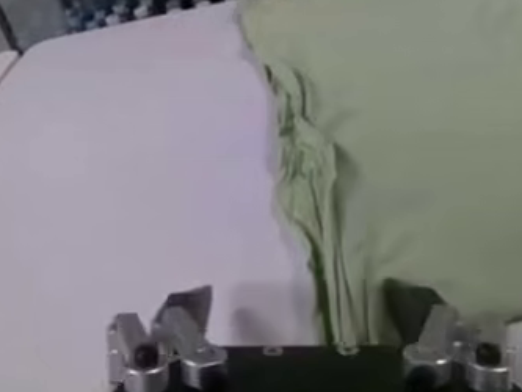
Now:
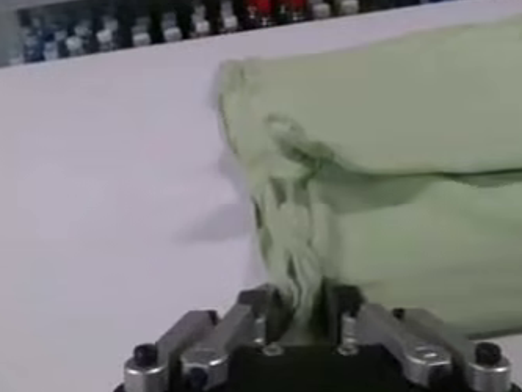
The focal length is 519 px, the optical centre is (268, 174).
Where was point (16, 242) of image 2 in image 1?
[86, 166]
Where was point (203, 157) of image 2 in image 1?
[229, 98]
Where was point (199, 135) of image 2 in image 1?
[227, 81]
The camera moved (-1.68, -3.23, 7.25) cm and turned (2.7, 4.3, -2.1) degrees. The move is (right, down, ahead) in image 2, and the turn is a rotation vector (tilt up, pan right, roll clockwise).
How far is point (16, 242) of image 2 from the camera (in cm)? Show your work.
Match in image 1: (86, 166)
Lens distortion: small
With the camera's turn undone = (86, 166) rotated by (-2.7, -4.3, 2.1) degrees = (41, 183)
Parallax in y = 183 - 242 = -59 px
Pixels from centre = 183 - 174 = 9 px
Depth = (focal length × move down - pixels from centre × move ahead) / parallax = (519 × (-3.23) - 9 × 7.25) / (-59) = (-1676.37 - 65.25) / (-59) = -1741.62 / (-59) = 29.5 cm
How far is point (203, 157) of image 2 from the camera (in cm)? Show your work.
Match in image 1: (229, 98)
Lens distortion: small
With the camera's turn undone = (229, 98) rotated by (-2.7, -4.3, 2.1) degrees = (192, 120)
Parallax in y = 120 - 157 = -37 px
Pixels from centre = 120 - 174 = -54 px
Depth = (focal length × move down - pixels from centre × move ahead) / parallax = (519 × (-3.23) - (-54) × 7.25) / (-37) = (-1676.37 - (-391.5)) / (-37) = -1284.87 / (-37) = 34.7 cm
